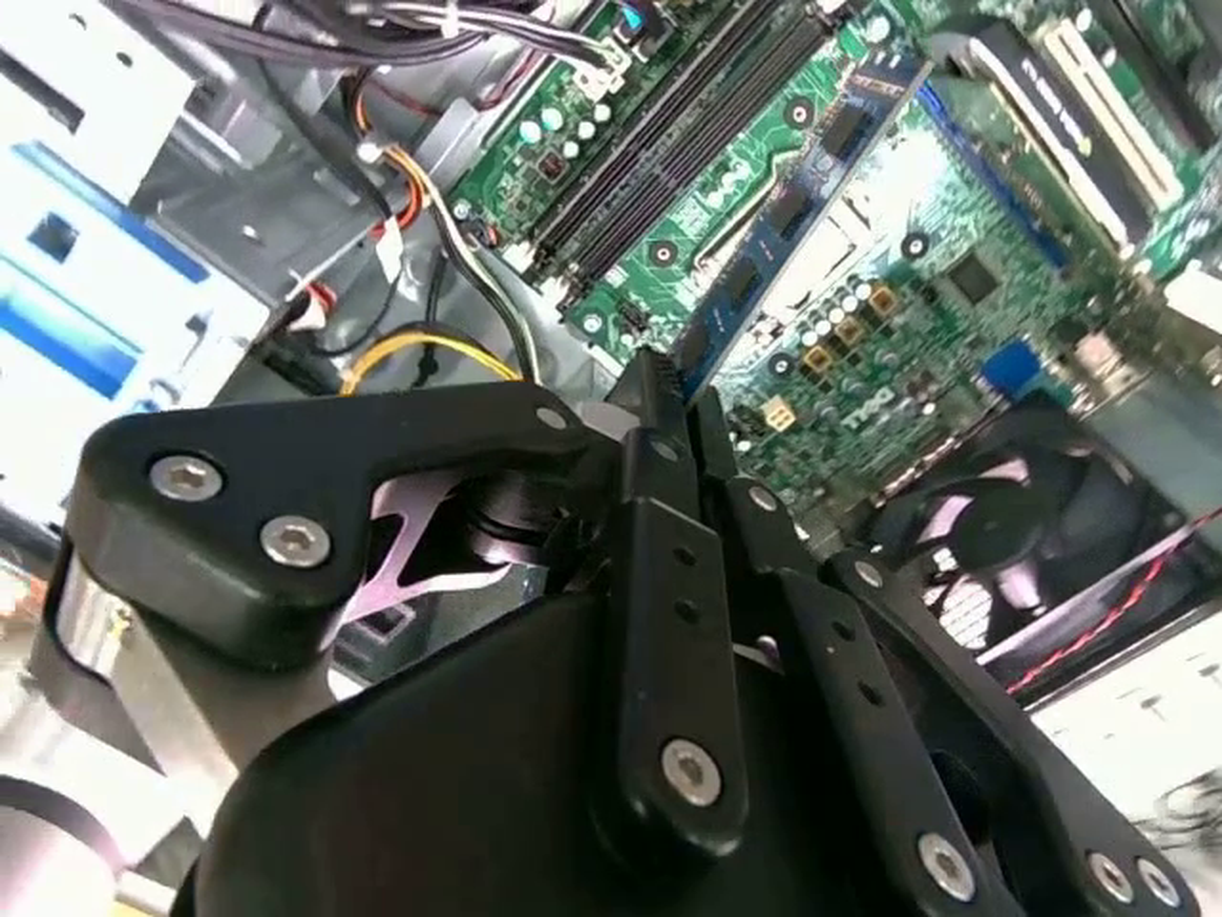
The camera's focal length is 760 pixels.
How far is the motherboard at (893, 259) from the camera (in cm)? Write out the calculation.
True size ~ 28.9 cm
Edges: (508, 259), (1192, 259)
Size in the image = 1192 - 508 = 684 px
Depth = focal length * true size / size in the image = 760 * 28.9 / 684 = 32.1 cm
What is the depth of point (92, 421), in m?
0.187
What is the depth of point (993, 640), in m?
0.242
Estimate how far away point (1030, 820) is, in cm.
8.8
